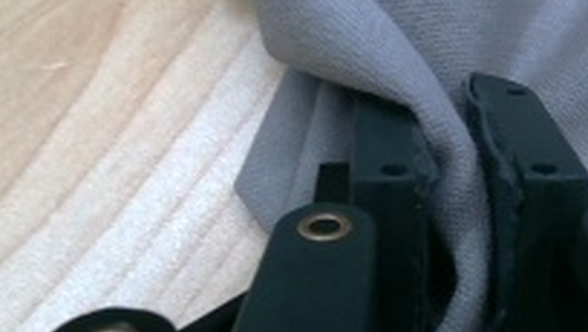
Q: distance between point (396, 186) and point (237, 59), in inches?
2.5 inches
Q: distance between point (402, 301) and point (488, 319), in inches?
0.6 inches
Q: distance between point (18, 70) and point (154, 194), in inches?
1.7 inches
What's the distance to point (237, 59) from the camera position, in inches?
5.2 inches
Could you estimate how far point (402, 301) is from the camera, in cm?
8.1 centimetres
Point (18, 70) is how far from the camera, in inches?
5.5 inches
